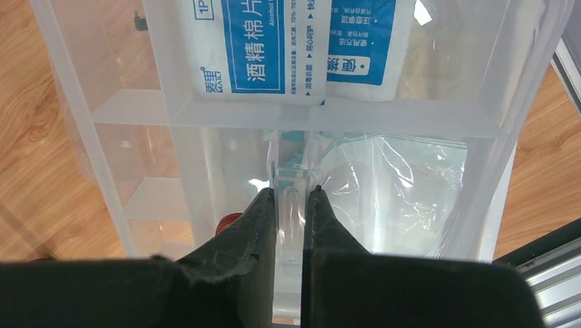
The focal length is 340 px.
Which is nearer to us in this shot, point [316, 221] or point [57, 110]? I'd say point [316, 221].
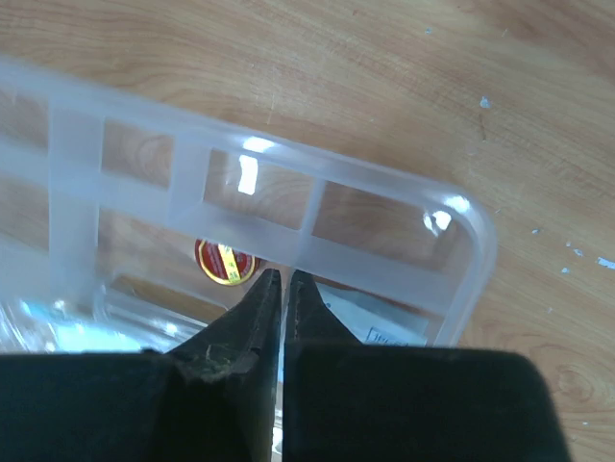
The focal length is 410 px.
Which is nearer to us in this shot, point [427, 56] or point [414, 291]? I'd say point [427, 56].
